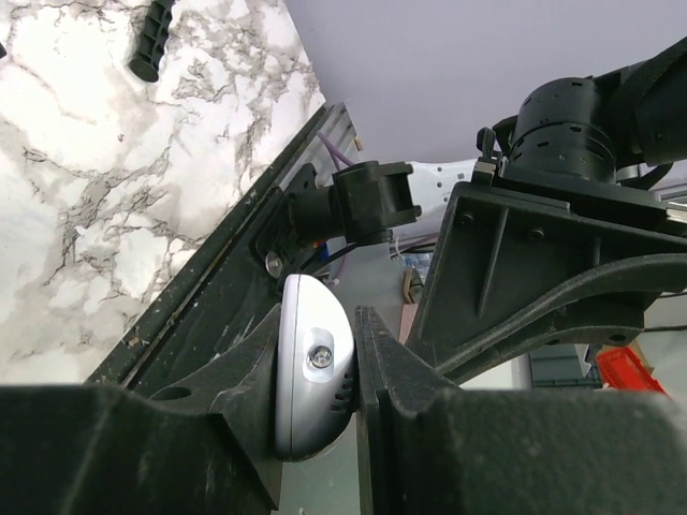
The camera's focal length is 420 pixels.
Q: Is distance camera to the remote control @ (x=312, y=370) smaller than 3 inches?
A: No
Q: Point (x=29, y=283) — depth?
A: Around 242 millimetres
